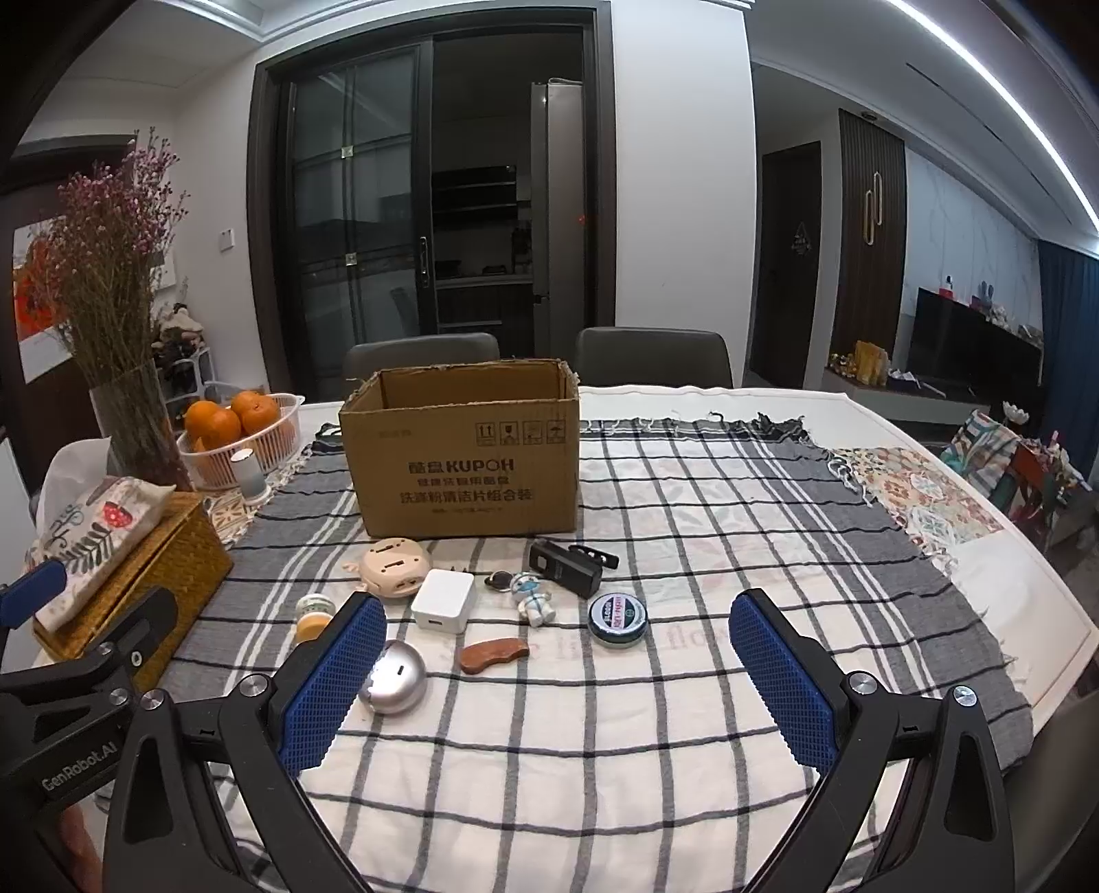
1. Would getting the silver ball near (395, 677) to the open cardboard box near (468, 454) involve moving it closer to the camera or farther from the camera?
Farther.
2. So the gripper opens to 0.03 metres. Is the black adapter near (567, 565) narrow enough for it?
No.
3. Please say whether the round tin near (617, 619) appears left or right of the silver ball near (395, 677) in the photo.
Right.
